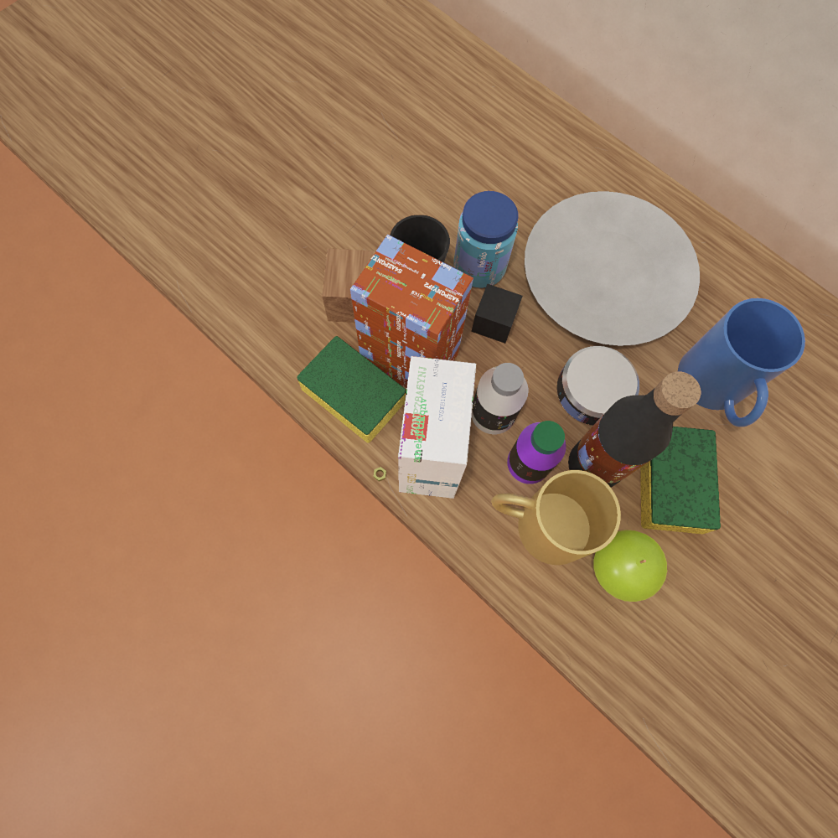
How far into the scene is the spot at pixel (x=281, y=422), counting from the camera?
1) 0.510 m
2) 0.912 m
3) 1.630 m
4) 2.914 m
3)
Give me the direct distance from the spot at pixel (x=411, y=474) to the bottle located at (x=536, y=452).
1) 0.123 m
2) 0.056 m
1)
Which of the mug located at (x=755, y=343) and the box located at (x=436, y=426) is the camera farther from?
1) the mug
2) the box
1)
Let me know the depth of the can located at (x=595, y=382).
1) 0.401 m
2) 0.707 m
2)
